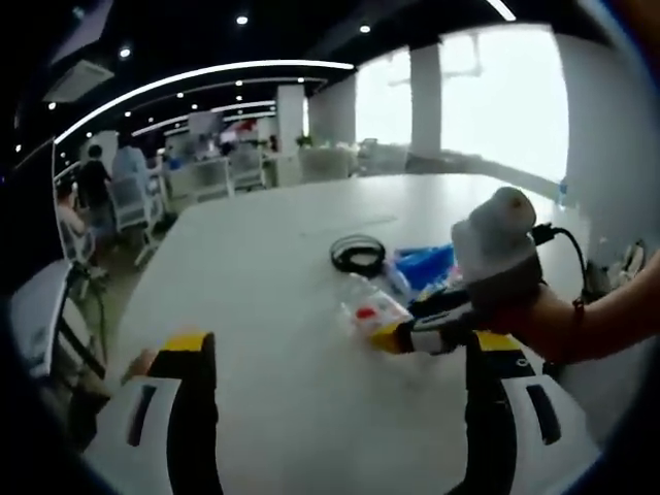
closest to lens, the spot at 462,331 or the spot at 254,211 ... The spot at 462,331
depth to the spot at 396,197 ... 34.0 inches
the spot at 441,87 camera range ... 83.2 inches
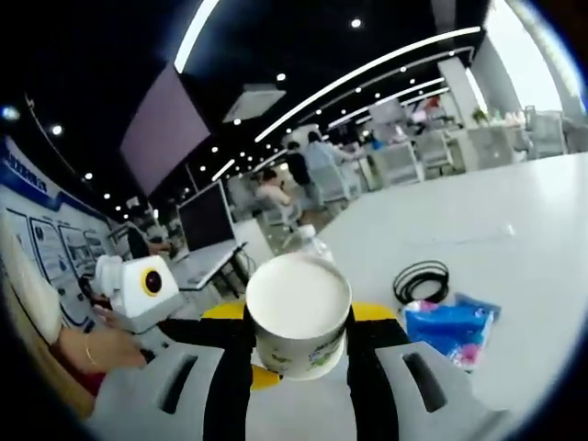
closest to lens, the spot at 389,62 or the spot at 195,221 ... The spot at 195,221
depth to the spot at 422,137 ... 88.9 inches
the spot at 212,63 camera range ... 71.6 inches
